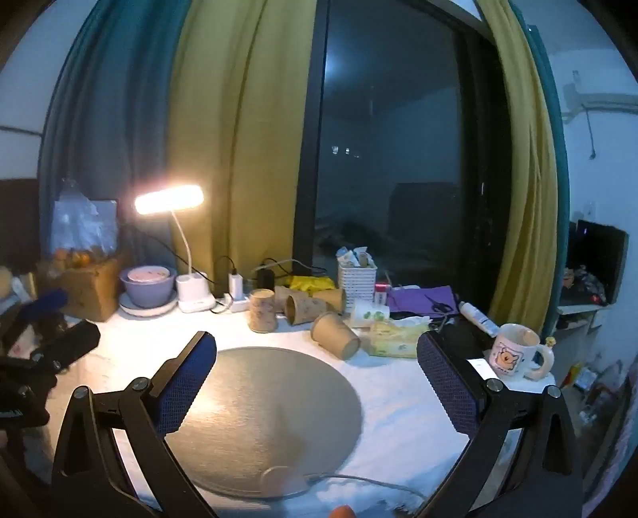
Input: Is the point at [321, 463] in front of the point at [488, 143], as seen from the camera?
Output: Yes
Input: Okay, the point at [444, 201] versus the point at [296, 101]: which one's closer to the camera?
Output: The point at [296, 101]
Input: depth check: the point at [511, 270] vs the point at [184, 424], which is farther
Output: The point at [511, 270]
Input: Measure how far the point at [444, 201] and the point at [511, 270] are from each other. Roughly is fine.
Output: 45cm
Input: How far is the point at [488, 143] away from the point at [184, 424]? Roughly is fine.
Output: 139cm
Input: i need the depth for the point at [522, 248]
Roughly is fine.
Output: 77cm
